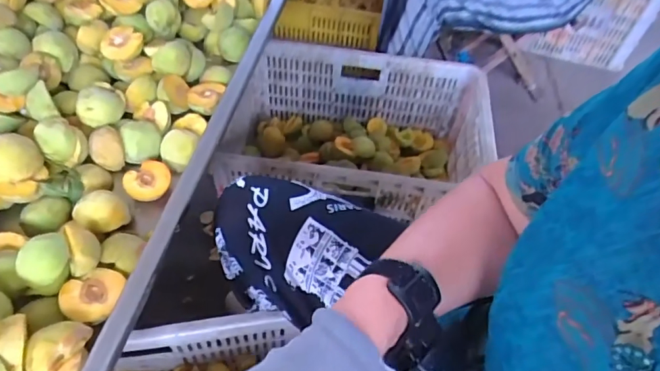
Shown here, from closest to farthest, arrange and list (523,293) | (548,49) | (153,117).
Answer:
(523,293), (153,117), (548,49)

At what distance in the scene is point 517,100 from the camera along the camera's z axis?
131.6cm

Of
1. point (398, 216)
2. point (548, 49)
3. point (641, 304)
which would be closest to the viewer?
point (641, 304)

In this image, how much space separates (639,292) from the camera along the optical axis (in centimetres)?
22.8

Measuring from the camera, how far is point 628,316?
232 mm

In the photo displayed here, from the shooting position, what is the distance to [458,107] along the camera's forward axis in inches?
41.71

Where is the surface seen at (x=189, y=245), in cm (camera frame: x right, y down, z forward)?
(-30.8, 13.2, 103.0)

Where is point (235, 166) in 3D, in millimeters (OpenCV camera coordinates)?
(-168, -33, 836)

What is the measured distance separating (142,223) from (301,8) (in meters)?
0.709

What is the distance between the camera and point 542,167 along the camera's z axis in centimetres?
33.2

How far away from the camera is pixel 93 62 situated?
75.4 centimetres

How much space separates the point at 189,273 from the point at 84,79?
43.7 centimetres

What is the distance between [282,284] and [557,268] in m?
0.305

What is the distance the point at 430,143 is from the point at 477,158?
0.211 meters

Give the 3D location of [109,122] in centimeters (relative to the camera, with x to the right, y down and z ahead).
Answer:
(-30.1, -8.6, 64.0)

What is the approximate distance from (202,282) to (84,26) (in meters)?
0.537

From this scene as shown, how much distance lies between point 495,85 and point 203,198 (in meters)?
0.839

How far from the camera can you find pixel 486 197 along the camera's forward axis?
372 mm

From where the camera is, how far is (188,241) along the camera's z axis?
103.6cm

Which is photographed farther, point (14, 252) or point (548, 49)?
point (548, 49)

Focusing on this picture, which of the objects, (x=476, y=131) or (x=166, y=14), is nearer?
(x=166, y=14)

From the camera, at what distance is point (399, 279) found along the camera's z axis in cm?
30.5

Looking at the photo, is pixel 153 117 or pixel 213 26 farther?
pixel 213 26
